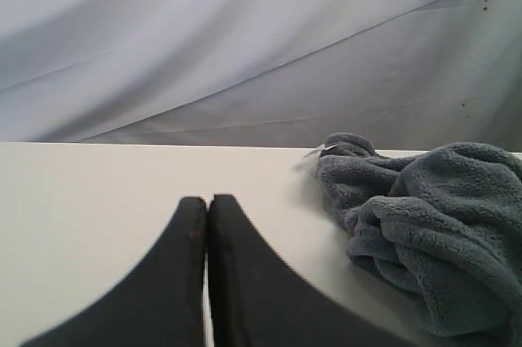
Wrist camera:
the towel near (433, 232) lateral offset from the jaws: 10.9 cm to the right
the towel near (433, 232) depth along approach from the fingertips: 10.1 cm
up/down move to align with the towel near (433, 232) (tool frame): 6.2 cm down
